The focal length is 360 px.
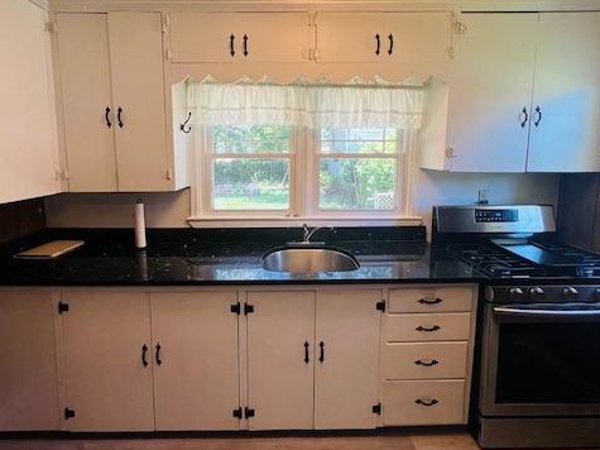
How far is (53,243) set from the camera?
2234 mm

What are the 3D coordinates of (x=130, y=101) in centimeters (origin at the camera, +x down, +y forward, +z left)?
(-72, 197, 99)

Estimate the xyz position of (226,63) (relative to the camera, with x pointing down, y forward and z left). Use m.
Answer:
(-0.92, 1.94, 0.42)

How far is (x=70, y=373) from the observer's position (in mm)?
1829

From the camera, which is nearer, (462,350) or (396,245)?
(462,350)

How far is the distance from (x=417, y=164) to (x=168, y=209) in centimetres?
174

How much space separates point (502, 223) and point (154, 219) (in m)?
2.32

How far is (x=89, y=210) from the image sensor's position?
7.70 ft

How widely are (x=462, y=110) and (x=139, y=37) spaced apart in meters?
1.92

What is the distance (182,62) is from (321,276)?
4.65 ft

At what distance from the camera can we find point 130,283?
1721 millimetres

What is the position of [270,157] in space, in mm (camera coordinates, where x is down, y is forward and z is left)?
(-477, 2440, 206)

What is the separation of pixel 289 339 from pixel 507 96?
186cm

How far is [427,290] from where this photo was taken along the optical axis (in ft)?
6.18

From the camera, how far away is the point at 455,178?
2.49 meters

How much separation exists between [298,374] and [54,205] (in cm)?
192

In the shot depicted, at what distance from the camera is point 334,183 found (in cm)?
252

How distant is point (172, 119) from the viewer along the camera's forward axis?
2.01 m

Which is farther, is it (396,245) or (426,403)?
(396,245)

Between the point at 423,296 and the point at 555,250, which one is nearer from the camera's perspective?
the point at 423,296

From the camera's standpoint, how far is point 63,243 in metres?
2.24
